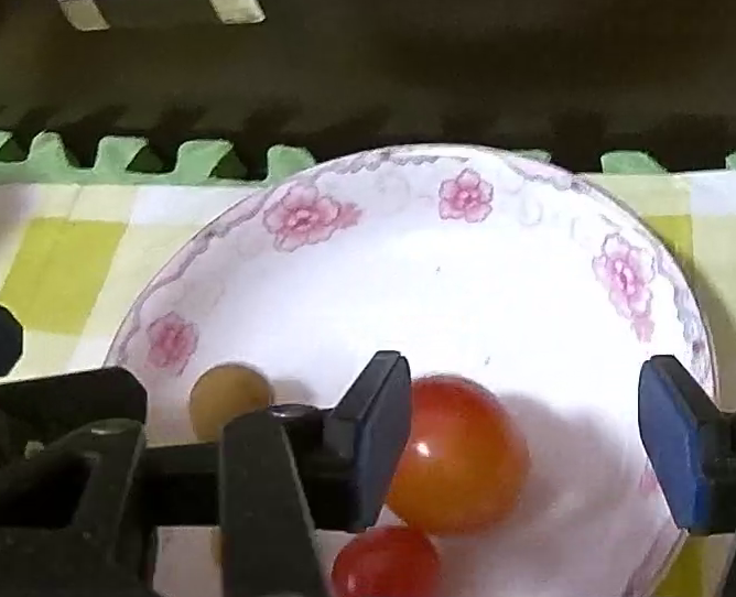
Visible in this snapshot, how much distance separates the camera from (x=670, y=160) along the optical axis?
0.952 feet

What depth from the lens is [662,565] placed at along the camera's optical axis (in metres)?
0.17

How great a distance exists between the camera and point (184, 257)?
274 mm

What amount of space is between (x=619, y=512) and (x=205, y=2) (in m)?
0.21

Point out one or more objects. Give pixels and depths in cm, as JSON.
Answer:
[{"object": "large red tomato", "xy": [460, 463], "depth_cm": 19.9}, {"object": "smaller tomato", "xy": [387, 568], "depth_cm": 19.7}]

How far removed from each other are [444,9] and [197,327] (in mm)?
137

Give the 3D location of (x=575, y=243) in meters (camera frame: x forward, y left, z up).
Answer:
(0.248, -0.064, 0.016)

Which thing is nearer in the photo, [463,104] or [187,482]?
[187,482]

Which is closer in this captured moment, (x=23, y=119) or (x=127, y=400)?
(x=127, y=400)

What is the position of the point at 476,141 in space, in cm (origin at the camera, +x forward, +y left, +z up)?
(31.2, -4.2, 6.1)

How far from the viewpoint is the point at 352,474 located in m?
0.10

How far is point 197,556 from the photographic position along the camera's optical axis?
0.21 m

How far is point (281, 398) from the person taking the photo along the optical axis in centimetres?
26.5

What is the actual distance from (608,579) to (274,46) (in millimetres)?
224

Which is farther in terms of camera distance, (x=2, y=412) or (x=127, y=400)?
(x=127, y=400)

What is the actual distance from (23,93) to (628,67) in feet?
0.93

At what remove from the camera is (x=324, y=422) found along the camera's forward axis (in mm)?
110

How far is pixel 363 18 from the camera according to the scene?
0.929 ft
